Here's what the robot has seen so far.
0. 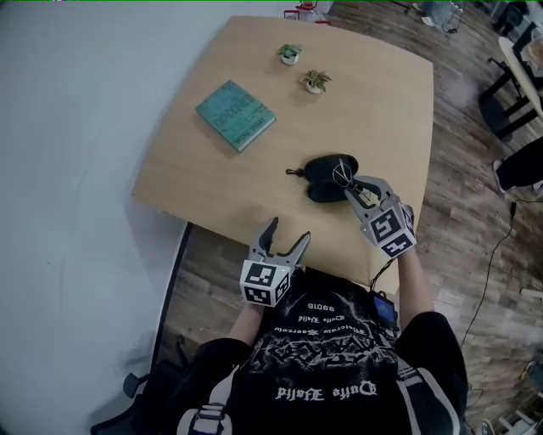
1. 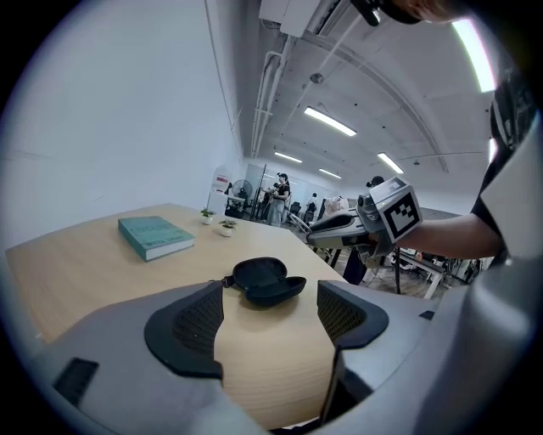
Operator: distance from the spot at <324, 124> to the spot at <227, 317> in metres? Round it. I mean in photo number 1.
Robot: 4.8
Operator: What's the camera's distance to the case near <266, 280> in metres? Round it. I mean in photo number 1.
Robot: 0.3
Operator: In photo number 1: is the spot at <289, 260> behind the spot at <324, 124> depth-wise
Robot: No
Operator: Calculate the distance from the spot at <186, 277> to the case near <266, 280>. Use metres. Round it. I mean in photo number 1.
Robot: 0.2
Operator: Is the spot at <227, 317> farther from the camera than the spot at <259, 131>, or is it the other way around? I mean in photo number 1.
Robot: spot at <259, 131>
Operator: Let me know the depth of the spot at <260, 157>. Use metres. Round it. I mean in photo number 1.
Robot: 5.1
